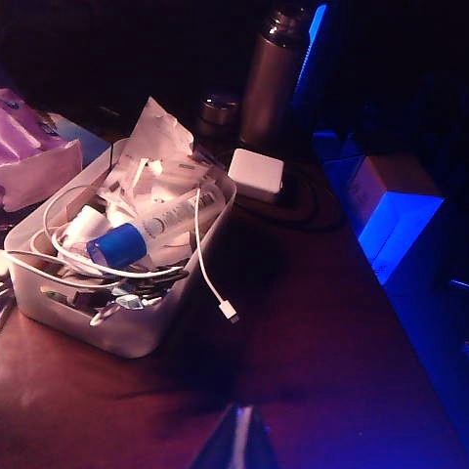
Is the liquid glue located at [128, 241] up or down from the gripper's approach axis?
down

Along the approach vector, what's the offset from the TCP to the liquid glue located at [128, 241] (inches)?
11.5

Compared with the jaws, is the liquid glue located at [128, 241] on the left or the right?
left

